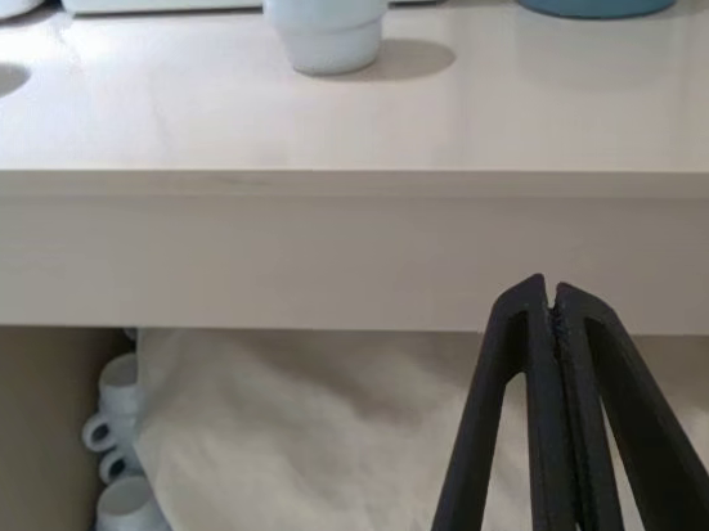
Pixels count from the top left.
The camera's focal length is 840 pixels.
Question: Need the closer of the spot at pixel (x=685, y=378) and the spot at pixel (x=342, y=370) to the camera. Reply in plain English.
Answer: Closer: the spot at pixel (x=685, y=378)

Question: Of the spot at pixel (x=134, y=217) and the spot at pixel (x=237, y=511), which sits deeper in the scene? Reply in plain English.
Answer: The spot at pixel (x=237, y=511) is further.

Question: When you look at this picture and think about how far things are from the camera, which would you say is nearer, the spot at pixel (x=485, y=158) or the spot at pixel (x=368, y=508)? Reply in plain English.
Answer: The spot at pixel (x=485, y=158) is nearer.

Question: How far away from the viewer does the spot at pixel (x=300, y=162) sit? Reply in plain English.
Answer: 43.1 cm, roughly.

